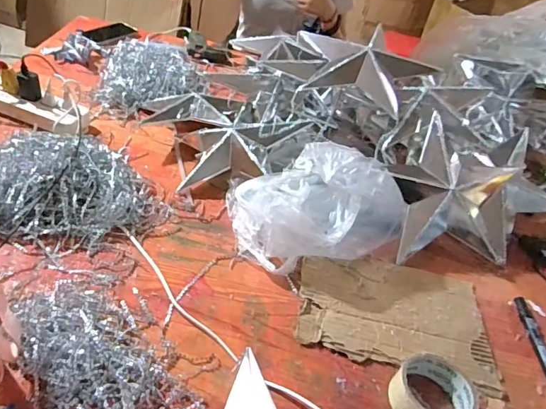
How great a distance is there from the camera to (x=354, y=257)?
692 mm

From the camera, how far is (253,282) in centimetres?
62.4

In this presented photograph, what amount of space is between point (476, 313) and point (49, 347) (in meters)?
0.573

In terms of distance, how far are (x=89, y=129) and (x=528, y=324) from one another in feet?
2.608

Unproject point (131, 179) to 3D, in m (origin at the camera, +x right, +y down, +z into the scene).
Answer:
(-0.235, -0.040, 0.705)

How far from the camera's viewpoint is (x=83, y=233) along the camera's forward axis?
61.4 cm

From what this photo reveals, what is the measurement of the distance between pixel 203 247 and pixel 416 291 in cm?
32.0

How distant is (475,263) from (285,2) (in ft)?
2.941

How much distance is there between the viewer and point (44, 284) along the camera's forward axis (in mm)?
548

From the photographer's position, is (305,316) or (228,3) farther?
(228,3)

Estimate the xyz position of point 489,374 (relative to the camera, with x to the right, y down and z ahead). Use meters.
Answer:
(0.268, 0.215, 0.579)

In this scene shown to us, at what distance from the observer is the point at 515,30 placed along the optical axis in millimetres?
1279

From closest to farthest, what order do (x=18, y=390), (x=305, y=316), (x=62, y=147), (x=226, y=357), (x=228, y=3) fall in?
(x=18, y=390) → (x=226, y=357) → (x=305, y=316) → (x=62, y=147) → (x=228, y=3)

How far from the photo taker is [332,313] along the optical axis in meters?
0.599

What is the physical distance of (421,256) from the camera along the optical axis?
2.470 feet

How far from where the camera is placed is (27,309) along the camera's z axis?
1.623 ft

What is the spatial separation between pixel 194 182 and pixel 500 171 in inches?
20.22

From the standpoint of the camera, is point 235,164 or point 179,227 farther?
point 235,164

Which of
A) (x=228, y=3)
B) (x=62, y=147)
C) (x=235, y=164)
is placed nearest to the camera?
(x=62, y=147)

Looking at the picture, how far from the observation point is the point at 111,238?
628 mm

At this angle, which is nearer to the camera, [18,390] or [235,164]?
[18,390]

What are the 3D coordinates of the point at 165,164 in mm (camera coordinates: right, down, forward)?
(-201, -72, 797)

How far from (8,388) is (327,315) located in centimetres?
39.4
